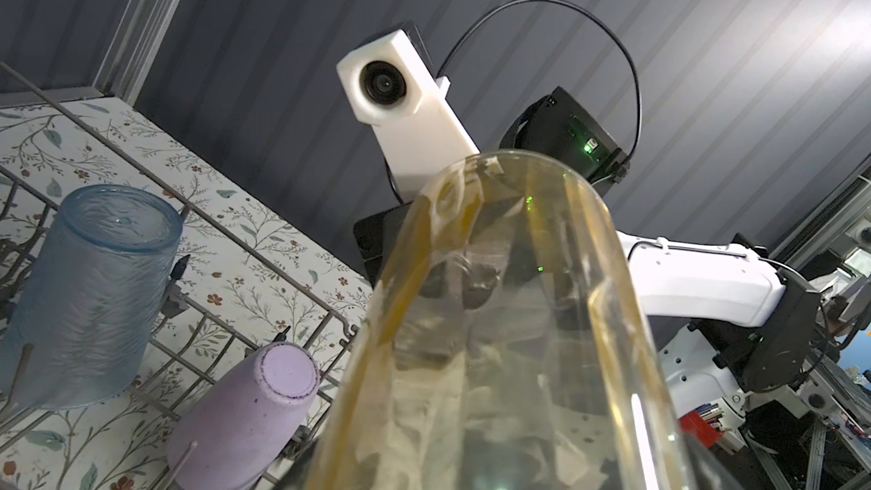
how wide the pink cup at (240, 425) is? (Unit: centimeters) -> I'd put it at 7 centimeters.
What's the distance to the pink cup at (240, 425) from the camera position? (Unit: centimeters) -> The camera is 31 centimeters from the pink cup at (240, 425).
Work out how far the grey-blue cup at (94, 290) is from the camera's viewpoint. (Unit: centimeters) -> 28 centimeters.
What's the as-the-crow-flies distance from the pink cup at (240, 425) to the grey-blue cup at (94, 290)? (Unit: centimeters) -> Around 13 centimeters, point to point.
